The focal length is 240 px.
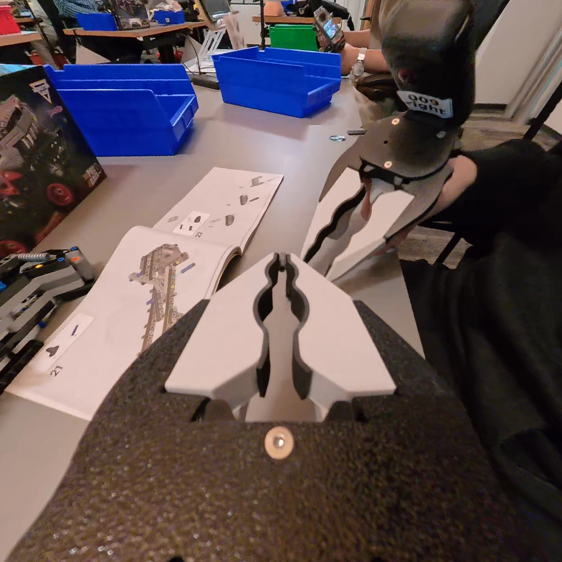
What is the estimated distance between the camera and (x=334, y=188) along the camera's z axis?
0.731 ft

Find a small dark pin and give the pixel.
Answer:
(283, 264)

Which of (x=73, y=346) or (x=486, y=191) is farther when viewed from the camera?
(x=486, y=191)

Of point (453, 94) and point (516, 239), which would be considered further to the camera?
point (516, 239)

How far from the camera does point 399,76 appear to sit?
15.8 centimetres

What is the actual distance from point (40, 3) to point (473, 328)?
432.3cm

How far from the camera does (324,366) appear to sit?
0.231ft

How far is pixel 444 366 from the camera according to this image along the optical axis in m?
0.243

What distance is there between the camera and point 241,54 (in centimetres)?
68.6

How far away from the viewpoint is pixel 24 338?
8.21 inches

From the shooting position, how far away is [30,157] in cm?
27.5

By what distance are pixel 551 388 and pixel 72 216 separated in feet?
1.748

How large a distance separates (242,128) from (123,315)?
510 millimetres

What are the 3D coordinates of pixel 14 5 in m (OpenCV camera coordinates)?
(-3.736, -3.867, 3.309)

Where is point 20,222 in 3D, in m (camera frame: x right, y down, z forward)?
(-0.296, -0.066, 0.268)

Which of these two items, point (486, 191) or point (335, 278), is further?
point (486, 191)

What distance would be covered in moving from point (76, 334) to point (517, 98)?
4378 mm

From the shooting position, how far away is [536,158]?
23.5cm
